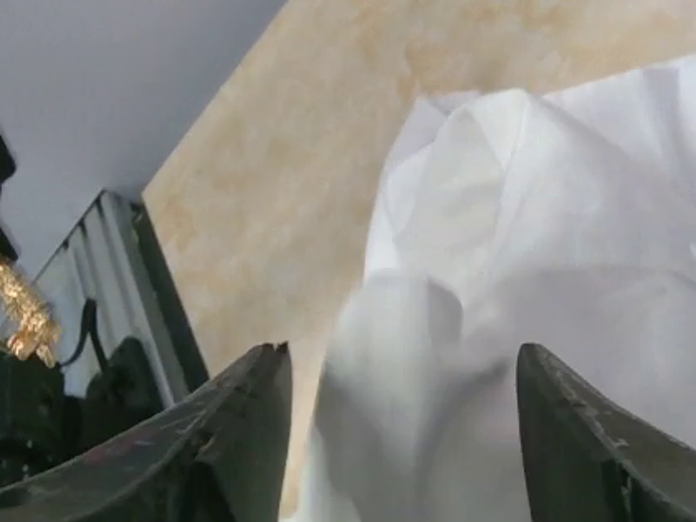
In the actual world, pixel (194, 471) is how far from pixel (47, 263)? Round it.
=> Around 77 cm.
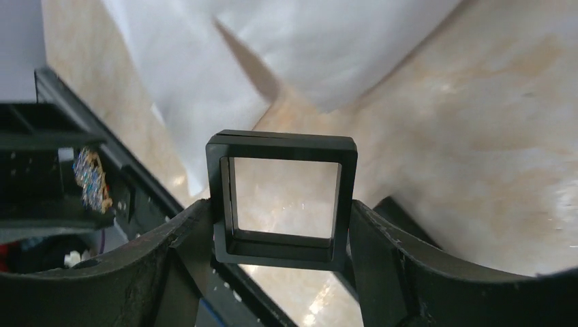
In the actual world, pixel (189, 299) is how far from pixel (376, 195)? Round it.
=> Around 14 cm.
